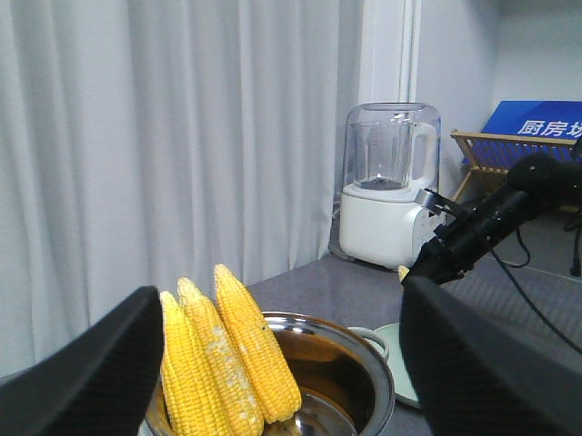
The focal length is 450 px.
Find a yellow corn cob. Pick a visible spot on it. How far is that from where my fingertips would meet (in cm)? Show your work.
Where the fingertips would meet: at (280, 310), depth ≈ 12.0 cm
Yellow corn cob: at (277, 392), depth ≈ 47.5 cm
Forward = object depth − fingertip depth = 47.5 − 12.0 = 35.5 cm
Right of the fingertips ≈ -0.2 cm
Down from the fingertips ≈ 17.4 cm
Total distance = √(forward² + right² + down²) = √(35.5² + (-0.2)² + 17.4²) = 39.5 cm
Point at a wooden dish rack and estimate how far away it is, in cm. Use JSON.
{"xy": [492, 153], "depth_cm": 131.8}
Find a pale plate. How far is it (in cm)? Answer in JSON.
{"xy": [401, 383], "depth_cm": 62.2}
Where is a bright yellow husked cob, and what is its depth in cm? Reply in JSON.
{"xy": [196, 412], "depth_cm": 41.0}
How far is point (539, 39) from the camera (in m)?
1.447
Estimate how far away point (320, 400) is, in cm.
52.2
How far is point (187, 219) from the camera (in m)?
0.824
